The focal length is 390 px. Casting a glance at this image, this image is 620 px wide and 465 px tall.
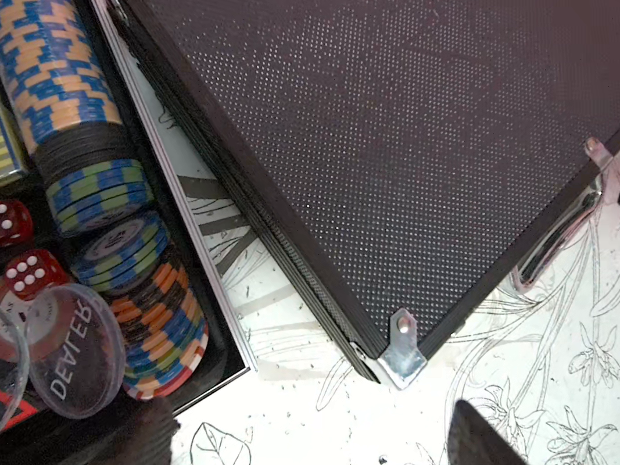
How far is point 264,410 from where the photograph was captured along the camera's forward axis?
0.20m

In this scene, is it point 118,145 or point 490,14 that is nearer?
point 118,145

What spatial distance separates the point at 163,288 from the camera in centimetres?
16.0

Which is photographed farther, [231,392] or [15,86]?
[231,392]

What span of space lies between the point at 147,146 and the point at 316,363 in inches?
5.10

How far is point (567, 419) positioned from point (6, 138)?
0.32m

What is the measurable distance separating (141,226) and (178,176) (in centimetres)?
4.4

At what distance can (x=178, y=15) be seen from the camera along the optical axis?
0.15m

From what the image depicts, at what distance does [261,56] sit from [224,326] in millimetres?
109

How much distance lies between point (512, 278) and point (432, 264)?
101 mm

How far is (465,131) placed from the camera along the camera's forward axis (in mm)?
174

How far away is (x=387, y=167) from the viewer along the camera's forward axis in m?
0.16

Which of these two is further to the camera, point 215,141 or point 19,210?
point 19,210

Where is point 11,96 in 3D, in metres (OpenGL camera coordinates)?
(-0.122, 0.052, -0.157)

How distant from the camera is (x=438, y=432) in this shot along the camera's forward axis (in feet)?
0.71

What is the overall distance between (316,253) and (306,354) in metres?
0.07

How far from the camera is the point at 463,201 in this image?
168 millimetres

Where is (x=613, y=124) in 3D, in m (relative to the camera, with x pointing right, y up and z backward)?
(0.155, 0.052, -0.195)

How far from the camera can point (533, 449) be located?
0.748ft

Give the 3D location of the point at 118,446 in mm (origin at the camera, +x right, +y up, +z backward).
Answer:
(-38, -39, -81)

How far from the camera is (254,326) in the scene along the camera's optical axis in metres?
0.20
